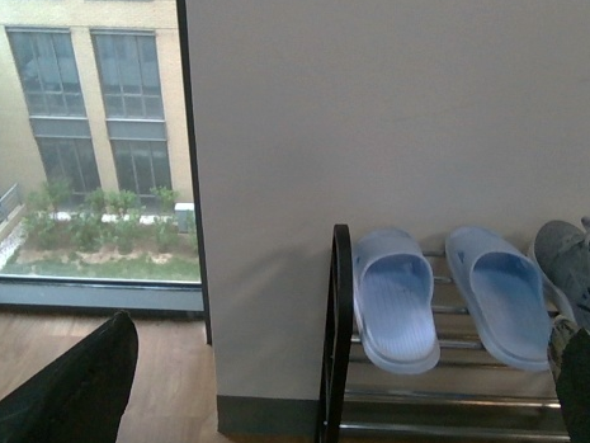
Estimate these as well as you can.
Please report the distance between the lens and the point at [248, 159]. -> 24.3 inches
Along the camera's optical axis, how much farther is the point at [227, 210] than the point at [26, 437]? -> 23.2 inches
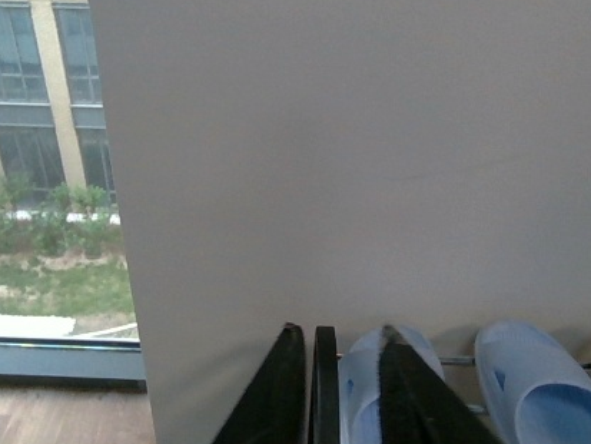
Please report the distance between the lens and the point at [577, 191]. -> 18.1 inches
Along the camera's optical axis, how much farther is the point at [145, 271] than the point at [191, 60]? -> 3.9 inches
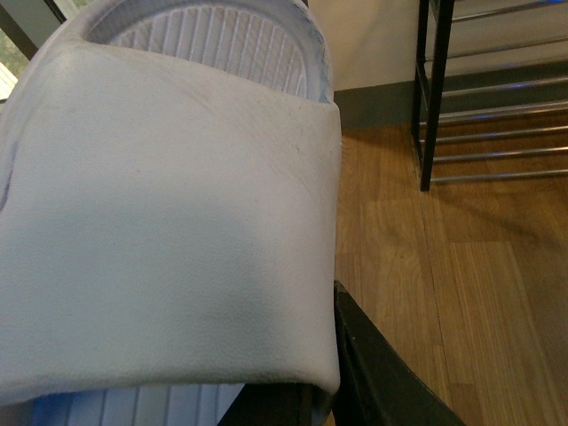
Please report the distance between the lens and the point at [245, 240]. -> 2.5 inches
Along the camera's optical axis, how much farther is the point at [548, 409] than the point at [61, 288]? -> 16.6 inches
